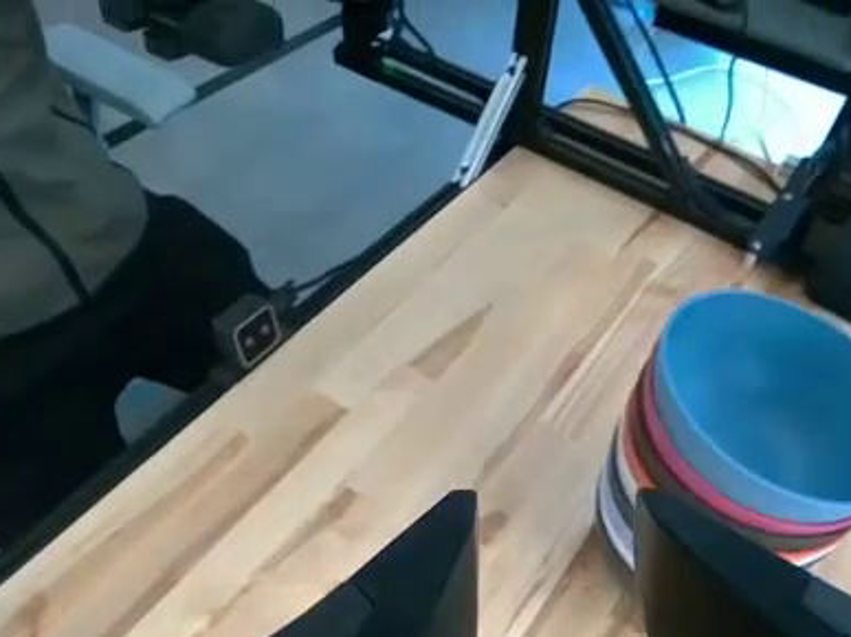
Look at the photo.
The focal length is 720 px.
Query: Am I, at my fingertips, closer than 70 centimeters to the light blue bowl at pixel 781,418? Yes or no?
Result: Yes.
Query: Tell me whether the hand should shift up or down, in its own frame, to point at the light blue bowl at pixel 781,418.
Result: Down.
